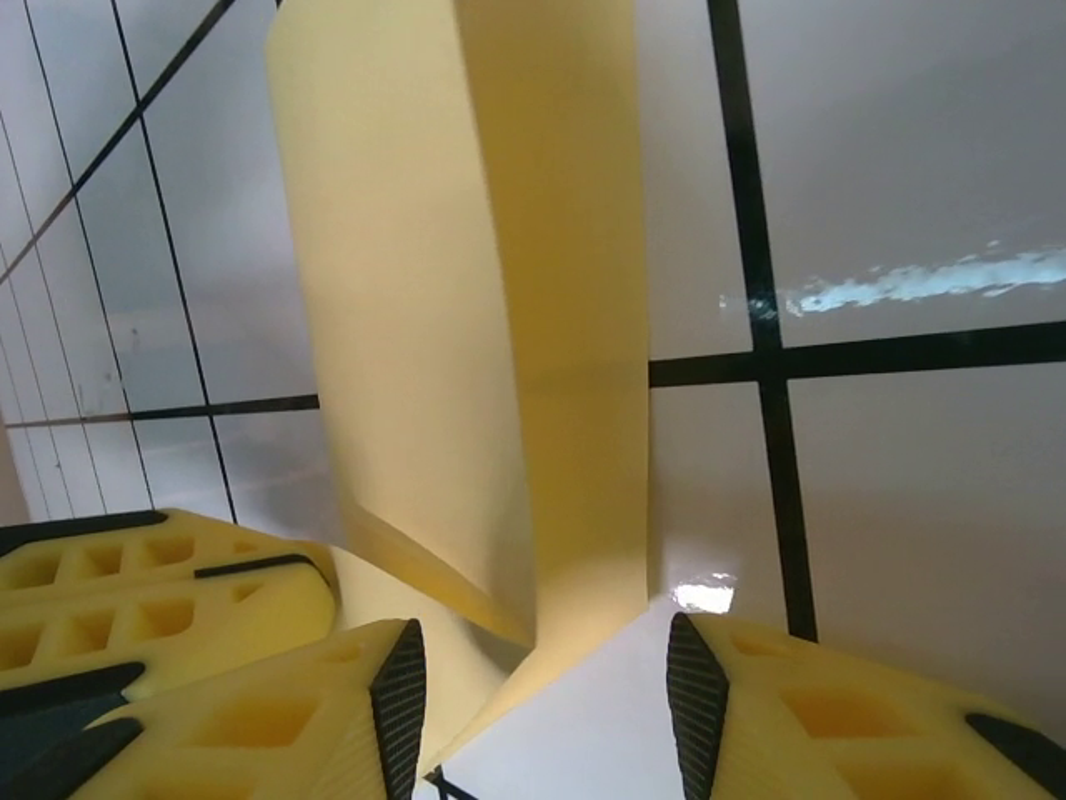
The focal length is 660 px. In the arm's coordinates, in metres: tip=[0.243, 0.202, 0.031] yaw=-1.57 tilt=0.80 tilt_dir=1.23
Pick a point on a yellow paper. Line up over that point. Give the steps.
Yellow paper: pixel (497, 465)
Where the gripper would land: (606, 613)
Gap right in the image ≈ -0.016 m
Gap up in the image ≈ 0.023 m
Image right, in the arm's axes = (cos(yaw), sin(yaw)) = (cos(-1.57), sin(-1.57)) = (0.001, -1.000)
Image up, in the arm's axes = (-sin(yaw), cos(yaw)) = (1.000, 0.001)
Move = gap right × image right + gap up × image up = -0.016 × (0.001, -1.000) + 0.023 × (1.000, 0.001) = (0.023, 0.016) m
Target = tip + move = (0.243, 0.202) + (0.023, 0.016) = (0.266, 0.218) m
Length of the move = √(0.023² + 0.016²) = 0.028 m
Lined up already (within 0.02 m)? 0.028 ≥ 0.02, so no
